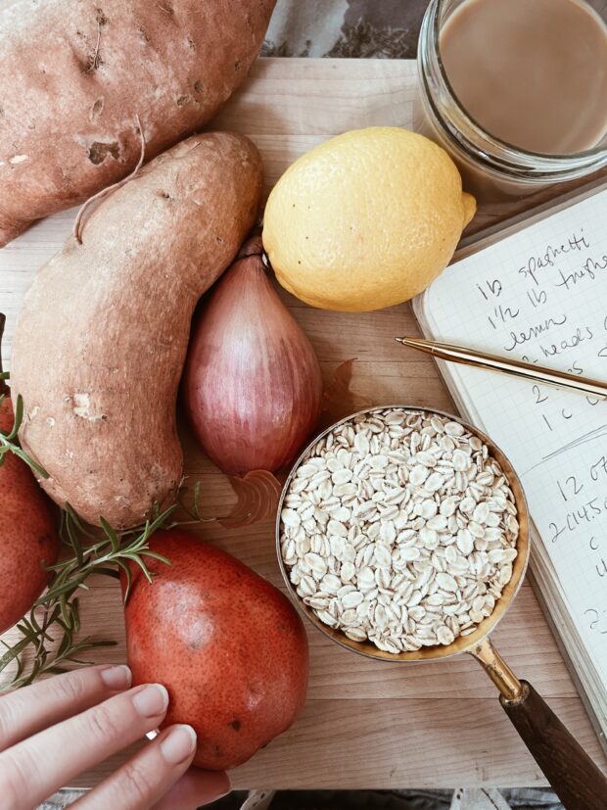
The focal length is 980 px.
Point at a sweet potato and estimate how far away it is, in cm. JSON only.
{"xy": [128, 326], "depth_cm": 36.6}
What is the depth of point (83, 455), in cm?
36.1
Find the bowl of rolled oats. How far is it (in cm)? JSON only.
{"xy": [403, 533], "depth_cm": 38.0}
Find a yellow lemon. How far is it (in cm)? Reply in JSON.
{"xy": [365, 218], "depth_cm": 35.1}
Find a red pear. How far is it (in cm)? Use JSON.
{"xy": [216, 648], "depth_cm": 35.7}
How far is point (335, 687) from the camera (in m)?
0.413
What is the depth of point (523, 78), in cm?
37.6
